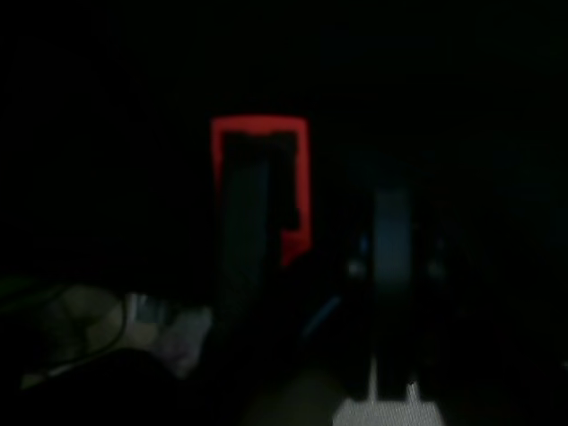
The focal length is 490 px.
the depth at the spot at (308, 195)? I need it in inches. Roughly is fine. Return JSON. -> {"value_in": 6}
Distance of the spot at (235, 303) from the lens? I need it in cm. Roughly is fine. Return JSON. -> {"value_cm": 12}
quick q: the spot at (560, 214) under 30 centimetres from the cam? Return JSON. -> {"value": true}
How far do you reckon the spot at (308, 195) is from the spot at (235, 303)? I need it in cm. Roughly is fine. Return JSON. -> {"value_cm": 4}
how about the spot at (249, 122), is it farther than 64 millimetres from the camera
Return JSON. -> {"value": true}
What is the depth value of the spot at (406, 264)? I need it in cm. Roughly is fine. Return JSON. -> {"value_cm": 10}
